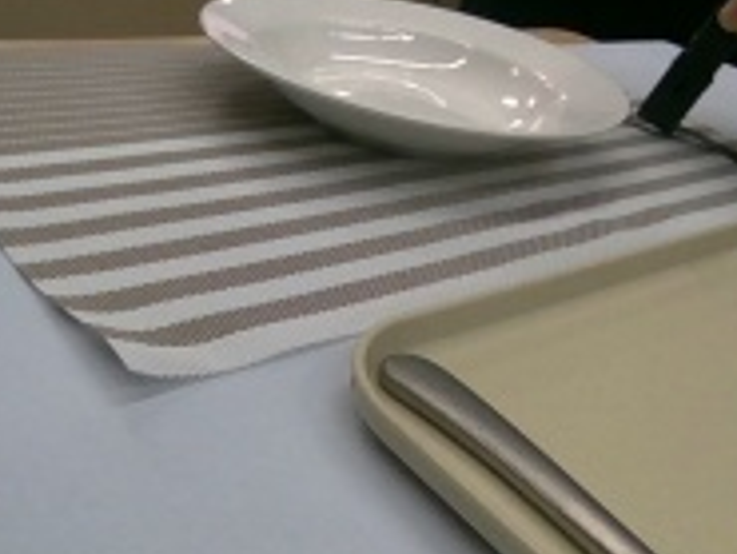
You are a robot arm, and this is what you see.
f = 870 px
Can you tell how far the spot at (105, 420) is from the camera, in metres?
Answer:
0.208
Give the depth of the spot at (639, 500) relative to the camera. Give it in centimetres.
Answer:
22.4
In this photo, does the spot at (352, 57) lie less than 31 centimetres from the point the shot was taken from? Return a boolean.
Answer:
false
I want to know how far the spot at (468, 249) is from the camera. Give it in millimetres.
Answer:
336
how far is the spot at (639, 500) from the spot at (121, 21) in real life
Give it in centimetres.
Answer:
164.0
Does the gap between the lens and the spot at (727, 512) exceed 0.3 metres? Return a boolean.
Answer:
false
